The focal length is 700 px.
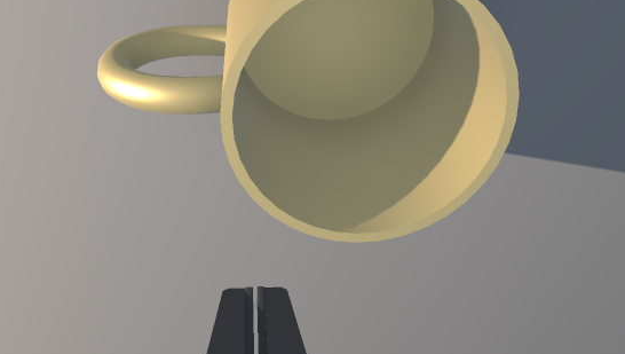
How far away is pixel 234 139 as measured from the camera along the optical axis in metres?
0.179

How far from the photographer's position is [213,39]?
22.5cm

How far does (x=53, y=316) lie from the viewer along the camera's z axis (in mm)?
301

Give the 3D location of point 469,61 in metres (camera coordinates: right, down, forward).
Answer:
(0.046, -0.034, 0.210)

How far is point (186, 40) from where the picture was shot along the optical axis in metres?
0.224

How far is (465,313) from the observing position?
1.046 ft

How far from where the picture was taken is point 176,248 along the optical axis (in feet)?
0.951

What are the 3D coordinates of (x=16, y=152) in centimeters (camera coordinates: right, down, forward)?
(-11.4, -0.9, 26.3)

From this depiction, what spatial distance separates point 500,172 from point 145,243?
14.7 centimetres

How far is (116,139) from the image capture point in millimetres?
264

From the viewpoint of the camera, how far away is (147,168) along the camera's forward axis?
10.68 inches

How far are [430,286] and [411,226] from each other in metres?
0.122

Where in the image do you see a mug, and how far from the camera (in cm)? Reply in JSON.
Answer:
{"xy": [341, 81], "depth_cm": 25.7}
